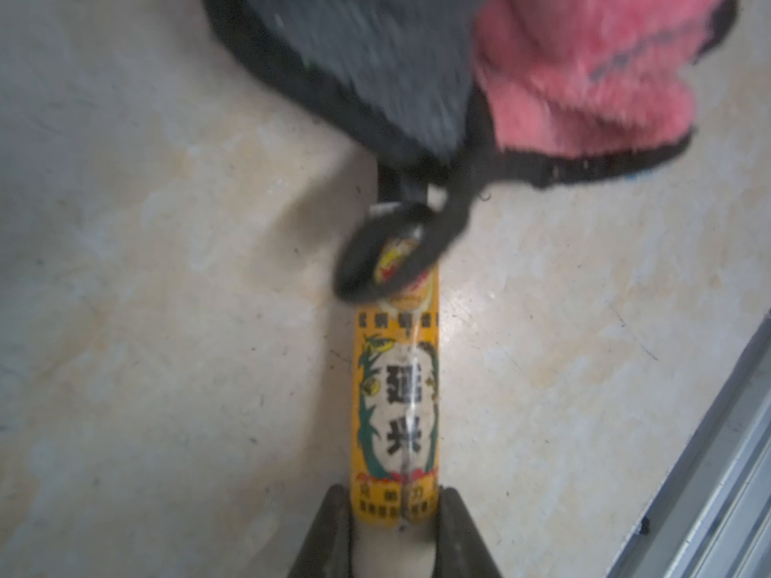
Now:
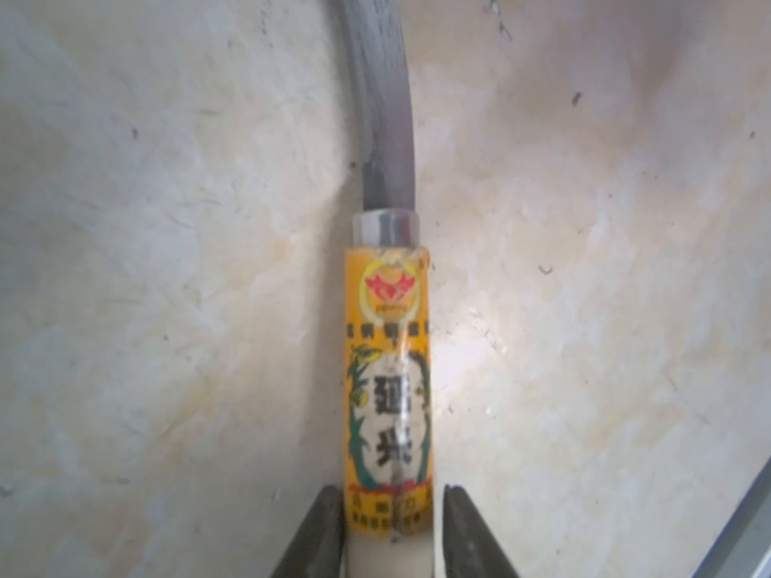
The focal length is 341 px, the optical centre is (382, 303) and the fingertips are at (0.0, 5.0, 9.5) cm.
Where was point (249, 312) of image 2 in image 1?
[143, 233]
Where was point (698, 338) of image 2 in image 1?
[645, 272]
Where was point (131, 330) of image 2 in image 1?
out of view
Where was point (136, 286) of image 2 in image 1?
out of view
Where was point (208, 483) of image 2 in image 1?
[106, 429]
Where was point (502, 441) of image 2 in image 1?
[444, 379]
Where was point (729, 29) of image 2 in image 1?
out of view
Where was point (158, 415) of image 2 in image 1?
[38, 352]
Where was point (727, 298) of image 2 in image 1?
[673, 232]
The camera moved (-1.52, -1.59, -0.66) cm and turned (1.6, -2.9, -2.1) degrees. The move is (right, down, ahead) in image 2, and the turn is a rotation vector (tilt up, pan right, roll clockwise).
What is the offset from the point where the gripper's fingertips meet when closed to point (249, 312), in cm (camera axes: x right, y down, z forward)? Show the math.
Same point in image 1: (143, 233)
Lens distortion: small
With the camera's turn undone = (143, 233) rotated by (-1.6, 2.9, 2.1) degrees = (172, 237)
Shift in x = 172 - 249 = -77 px
Pixels from centre = 172 - 382 = -210 px
Depth = (focal length · move right - pixels from centre · move ahead) / shift = (341 · (-1.52) - (-210) · (-0.66)) / (-77) = (-518.32 - 138.6) / (-77) = -656.92 / (-77) = 8.5 cm
Right of the camera = (x - centre x) · depth / focal length = (249 - 382) · 8.5 / 341 = -3.3 cm
Down from the camera = (y - centre y) · depth / focal length = (312 - 303) · 8.5 / 341 = 0.2 cm
From the fingertips = (right, down, depth) - fingertips = (-3.3, 0.2, 8.5) - (0.0, 5.0, 9.5) = (-3.3, -4.8, -1.0) cm
Would closing now pinch that exact spot? no
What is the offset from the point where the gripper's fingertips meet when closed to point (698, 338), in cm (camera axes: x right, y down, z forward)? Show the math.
Same point in image 1: (645, 272)
Lens distortion: small, but non-square pixels can throw off triangulation
Estimated depth ≈ 13.2 cm
Right of the camera ≈ 12.2 cm
Down from the camera ≈ 1.2 cm
From the fingertips = (right, down, depth) - fingertips = (12.2, 1.2, 13.2) - (0.0, 5.0, 9.5) = (12.2, -3.8, 3.7) cm
Would closing now pinch that exact spot? no
